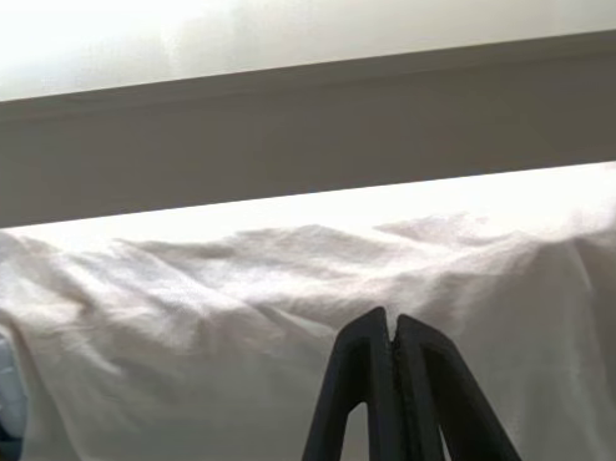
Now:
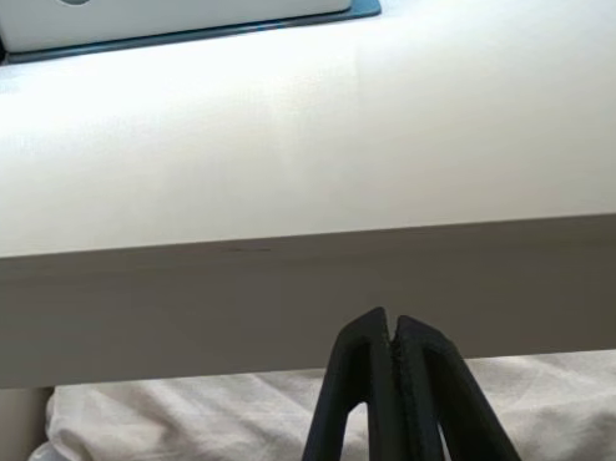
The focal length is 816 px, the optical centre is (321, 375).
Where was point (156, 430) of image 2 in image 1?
[75, 307]
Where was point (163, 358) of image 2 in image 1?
[41, 201]
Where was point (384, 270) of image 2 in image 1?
[199, 115]
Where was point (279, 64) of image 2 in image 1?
out of view
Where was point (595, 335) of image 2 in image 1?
[377, 168]
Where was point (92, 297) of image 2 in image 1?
out of view
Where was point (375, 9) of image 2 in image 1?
out of view
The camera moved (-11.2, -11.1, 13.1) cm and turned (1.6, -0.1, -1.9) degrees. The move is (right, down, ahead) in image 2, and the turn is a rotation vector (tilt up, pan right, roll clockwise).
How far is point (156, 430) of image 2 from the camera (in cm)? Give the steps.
Same point in image 1: (75, 307)
Lens distortion: small
Without the rotation = (75, 307) rotated by (-1.6, 0.1, 1.9) degrees = (79, 322)
Disparity in y = 322 − 430 = -108 px
Pixels from centre = 322 − 375 = -53 px
Depth = (focal length × move down − pixels from centre × move ahead) ÷ disparity = (816 × (-11.1) − (-53) × 13.1) ÷ (-108) = (-9057.6 − (-694.3)) ÷ (-108) = -8363.3 ÷ (-108) = 77.4 cm
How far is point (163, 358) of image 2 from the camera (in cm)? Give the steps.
Same point in image 1: (41, 201)
Lens distortion: small
Without the rotation = (41, 201) rotated by (-1.6, 0.1, 1.9) degrees = (50, 216)
Disparity in y = 216 − 358 = -142 px
Pixels from centre = 216 − 375 = -159 px
Depth = (focal length × move down − pixels from centre × move ahead) ÷ disparity = (816 × (-11.1) − (-159) × 13.1) ÷ (-142) = (-9057.6 − (-2082.9)) ÷ (-142) = -6974.7 ÷ (-142) = 49.1 cm
